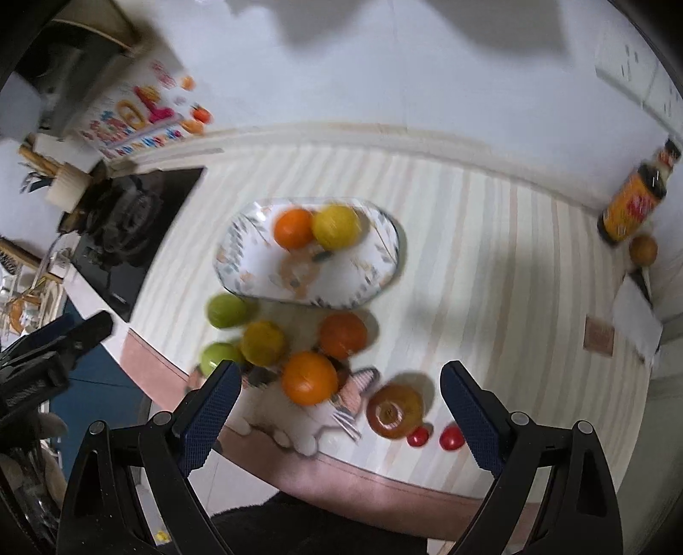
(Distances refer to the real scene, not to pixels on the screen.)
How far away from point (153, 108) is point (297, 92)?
424 mm

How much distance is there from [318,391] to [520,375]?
0.820ft

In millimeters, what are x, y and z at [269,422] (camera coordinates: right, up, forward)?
(-94, -175, 313)

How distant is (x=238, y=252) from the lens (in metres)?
0.400

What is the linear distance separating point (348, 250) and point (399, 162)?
0.194 m

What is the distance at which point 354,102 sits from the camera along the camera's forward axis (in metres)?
0.348

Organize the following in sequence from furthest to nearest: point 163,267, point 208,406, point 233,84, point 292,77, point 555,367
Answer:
point 163,267, point 233,84, point 292,77, point 555,367, point 208,406

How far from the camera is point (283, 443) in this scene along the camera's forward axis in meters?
0.299

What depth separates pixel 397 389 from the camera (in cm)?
25.4

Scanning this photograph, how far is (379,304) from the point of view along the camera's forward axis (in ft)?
1.101

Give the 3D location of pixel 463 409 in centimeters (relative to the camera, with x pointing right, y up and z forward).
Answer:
(4.6, -4.5, 8.5)

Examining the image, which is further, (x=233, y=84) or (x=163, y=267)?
(x=163, y=267)

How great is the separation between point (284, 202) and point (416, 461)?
0.407 m

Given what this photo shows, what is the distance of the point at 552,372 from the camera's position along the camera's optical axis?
9.93 inches

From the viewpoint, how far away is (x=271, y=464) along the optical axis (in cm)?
29.1

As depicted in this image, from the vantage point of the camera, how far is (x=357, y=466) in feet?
0.894

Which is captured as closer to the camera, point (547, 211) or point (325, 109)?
point (547, 211)
